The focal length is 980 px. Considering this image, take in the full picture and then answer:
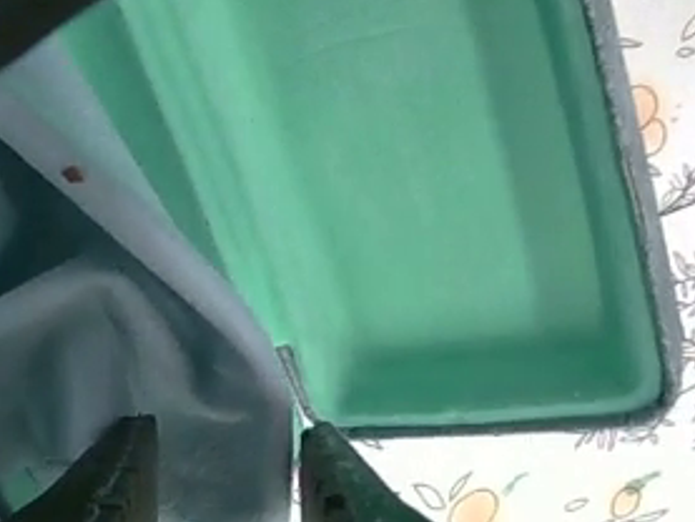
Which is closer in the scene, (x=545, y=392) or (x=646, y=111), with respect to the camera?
(x=545, y=392)

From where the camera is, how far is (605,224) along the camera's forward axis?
0.156m

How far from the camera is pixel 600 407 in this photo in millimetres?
160

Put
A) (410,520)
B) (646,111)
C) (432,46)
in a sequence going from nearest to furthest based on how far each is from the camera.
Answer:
1. (410,520)
2. (432,46)
3. (646,111)

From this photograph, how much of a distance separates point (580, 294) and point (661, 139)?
76 mm

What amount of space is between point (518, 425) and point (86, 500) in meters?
0.083

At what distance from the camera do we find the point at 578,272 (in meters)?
0.159

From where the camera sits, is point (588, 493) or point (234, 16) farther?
point (588, 493)

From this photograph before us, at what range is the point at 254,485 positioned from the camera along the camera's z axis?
0.494 feet

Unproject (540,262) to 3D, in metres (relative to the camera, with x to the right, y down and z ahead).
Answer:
(0.030, 0.000, 0.158)

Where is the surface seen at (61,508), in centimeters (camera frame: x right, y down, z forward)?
(-3.0, 2.6, 10.0)

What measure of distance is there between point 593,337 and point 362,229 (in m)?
0.040

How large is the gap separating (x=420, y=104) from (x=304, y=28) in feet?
0.068

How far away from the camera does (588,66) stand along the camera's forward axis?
151 millimetres

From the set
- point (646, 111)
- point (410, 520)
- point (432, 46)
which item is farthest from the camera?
point (646, 111)

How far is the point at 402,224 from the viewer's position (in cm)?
15.7

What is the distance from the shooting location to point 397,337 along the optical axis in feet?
0.538

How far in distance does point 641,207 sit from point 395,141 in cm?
3.9

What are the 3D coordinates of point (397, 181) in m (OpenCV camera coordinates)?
(0.007, -0.012, 0.155)

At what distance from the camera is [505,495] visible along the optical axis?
22.5cm

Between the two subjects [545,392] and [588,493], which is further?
[588,493]

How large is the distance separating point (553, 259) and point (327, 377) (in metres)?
0.042

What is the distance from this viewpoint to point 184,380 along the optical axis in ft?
0.488
